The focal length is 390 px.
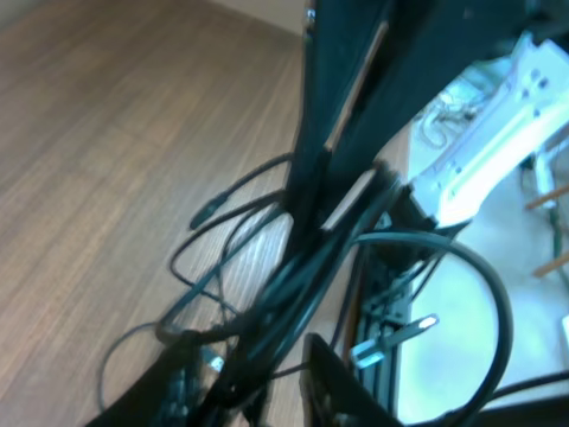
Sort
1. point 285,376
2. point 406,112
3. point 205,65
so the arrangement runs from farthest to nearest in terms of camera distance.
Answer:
1. point 205,65
2. point 285,376
3. point 406,112

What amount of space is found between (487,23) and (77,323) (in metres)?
0.473

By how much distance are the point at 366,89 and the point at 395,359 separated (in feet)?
1.500

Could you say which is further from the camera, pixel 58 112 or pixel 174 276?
pixel 58 112

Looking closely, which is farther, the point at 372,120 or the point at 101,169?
the point at 101,169

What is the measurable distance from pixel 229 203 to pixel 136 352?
0.811 ft

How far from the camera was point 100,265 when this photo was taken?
1.547 ft

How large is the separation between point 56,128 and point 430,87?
62.3cm

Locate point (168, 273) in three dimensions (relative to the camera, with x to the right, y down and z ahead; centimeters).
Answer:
(-15.1, 7.8, 49.1)

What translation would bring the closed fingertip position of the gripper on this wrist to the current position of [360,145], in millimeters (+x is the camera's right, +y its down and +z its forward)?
(28, -52, 11)

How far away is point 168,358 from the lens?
7.4cm

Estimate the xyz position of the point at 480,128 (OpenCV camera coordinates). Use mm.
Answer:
(180, -78, 365)

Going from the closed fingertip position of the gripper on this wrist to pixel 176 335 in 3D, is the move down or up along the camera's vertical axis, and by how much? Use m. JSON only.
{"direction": "down", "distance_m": 0.111}

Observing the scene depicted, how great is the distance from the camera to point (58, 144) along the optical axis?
1.823 ft

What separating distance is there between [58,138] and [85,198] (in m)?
0.125

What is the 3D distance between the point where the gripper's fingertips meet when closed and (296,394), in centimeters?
39.9

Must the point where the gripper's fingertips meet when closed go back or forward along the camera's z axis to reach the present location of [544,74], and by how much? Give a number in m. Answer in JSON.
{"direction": "forward", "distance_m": 0.214}

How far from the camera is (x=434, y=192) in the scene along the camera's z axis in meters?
0.427

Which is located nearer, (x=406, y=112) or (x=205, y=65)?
(x=406, y=112)

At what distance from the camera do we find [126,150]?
58.4cm

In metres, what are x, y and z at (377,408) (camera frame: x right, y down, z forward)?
(0.014, 0.030, 0.060)

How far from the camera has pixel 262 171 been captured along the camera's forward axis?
24.56 inches

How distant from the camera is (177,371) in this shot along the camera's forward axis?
0.069 meters

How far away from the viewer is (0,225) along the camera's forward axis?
0.463 m

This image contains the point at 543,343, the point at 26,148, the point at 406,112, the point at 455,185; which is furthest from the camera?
the point at 543,343

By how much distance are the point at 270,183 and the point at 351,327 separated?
25.2 centimetres

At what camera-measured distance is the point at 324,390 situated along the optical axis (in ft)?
0.224
